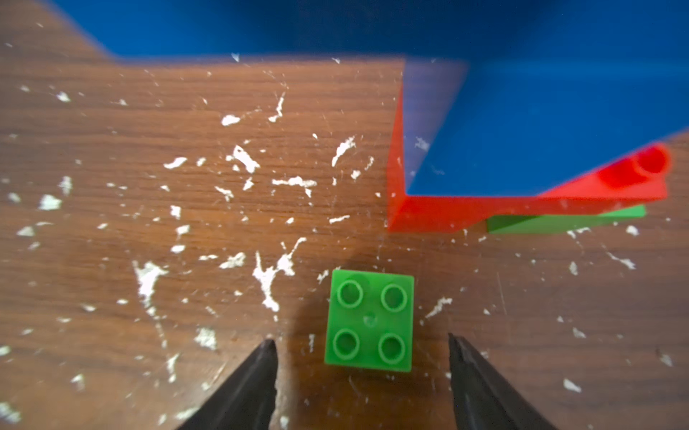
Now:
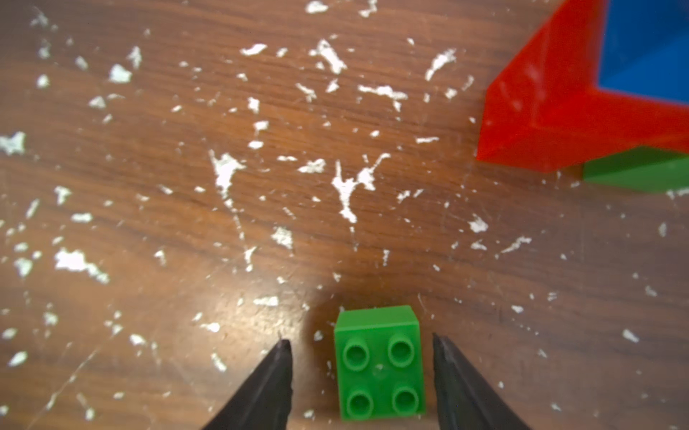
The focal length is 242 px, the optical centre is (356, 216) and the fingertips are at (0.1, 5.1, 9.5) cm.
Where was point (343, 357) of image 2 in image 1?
out of view
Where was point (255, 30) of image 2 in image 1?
[176, 146]
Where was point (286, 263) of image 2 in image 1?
[210, 366]
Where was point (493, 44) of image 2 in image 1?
[387, 128]
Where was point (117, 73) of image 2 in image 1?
[47, 202]
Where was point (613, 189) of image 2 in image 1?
[518, 236]
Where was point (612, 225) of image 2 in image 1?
[526, 272]
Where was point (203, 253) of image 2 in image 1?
[124, 370]
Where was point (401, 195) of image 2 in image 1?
[320, 275]
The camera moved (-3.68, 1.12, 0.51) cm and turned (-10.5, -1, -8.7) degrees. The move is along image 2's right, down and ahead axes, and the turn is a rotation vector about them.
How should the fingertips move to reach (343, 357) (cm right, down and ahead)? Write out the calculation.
In image 1: out of view, so can't triangulate
Depth: about 8.9 cm
Right of the camera: about -0.5 cm
Down from the camera: about 4.8 cm
From the fingertips = (right, down, depth) - fingertips = (-0.5, 4.8, 8.9) - (0.1, 5.1, 9.5) = (-0.6, -0.3, -0.6) cm
If I closed now, would that point be between the fingertips? yes
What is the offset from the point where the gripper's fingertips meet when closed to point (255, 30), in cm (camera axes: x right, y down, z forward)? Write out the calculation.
In image 1: (176, 146)
Lens distortion: small
Without the rotation = (176, 146) rotated by (10.5, 1, 8.7) degrees = (185, 67)
Parallax in x = 185 - 255 = -70 px
Pixels from centre = 185 - 356 = -171 px
Depth = (focal length * move right - pixels from centre * move ahead) / parallax = (242 * (-3.68) - (-171) * 0.51) / (-70) = (-890.56 - (-87.21)) / (-70) = -803.35 / (-70) = 11.5 cm
Right of the camera: about -4.8 cm
Down from the camera: about -8.3 cm
From the fingertips = (right, down, depth) - fingertips = (-4.8, -8.3, 11.5) - (0.1, 5.1, 9.5) = (-4.9, -13.4, 2.0) cm
If I closed now, would that point be between the fingertips? no
